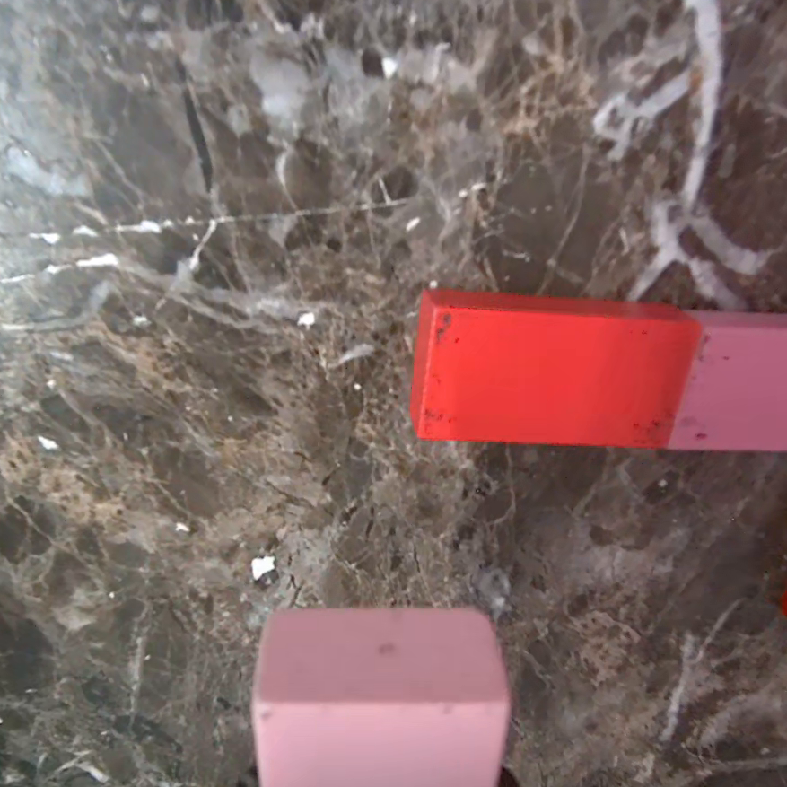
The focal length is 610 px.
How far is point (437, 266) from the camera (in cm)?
13.7
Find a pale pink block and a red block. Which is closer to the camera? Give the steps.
Pale pink block: pixel (383, 702), depth ≈ 6.8 cm
Red block: pixel (532, 370), depth ≈ 13.4 cm
Compare the depths: 6.8 < 13.4
Answer: pale pink block
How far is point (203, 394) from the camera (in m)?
0.146
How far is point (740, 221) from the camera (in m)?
0.139
